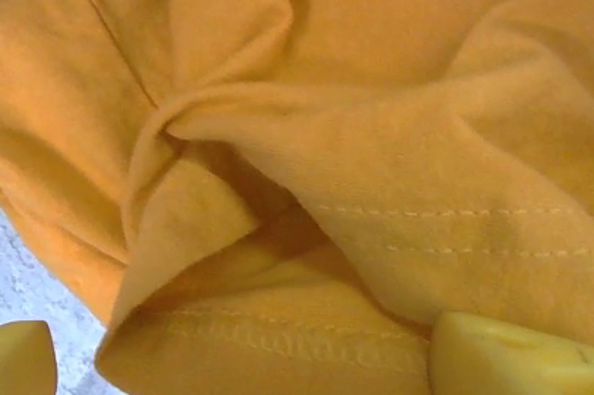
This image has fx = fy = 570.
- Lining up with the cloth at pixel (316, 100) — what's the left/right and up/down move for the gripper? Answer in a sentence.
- Translate 1.6 cm to the right and 2.5 cm up.
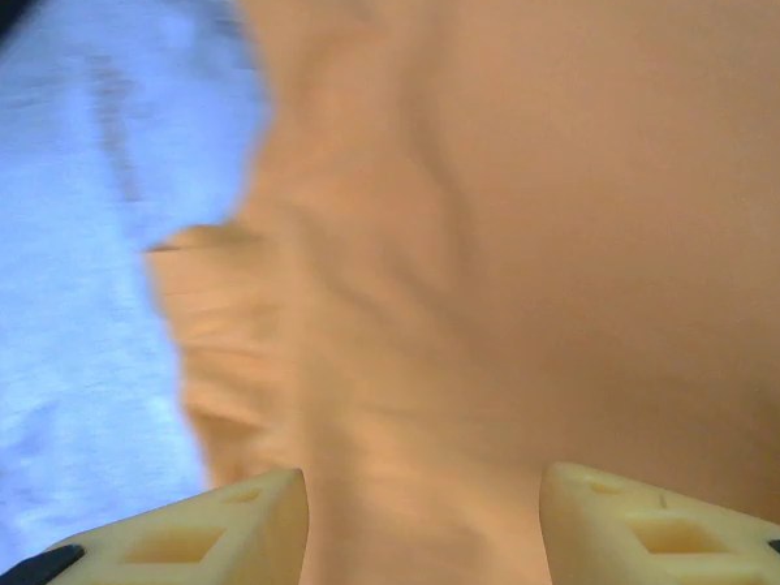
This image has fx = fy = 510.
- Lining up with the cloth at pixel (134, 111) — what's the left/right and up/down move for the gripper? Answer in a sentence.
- Translate 12.1 cm to the left and 5.2 cm up.
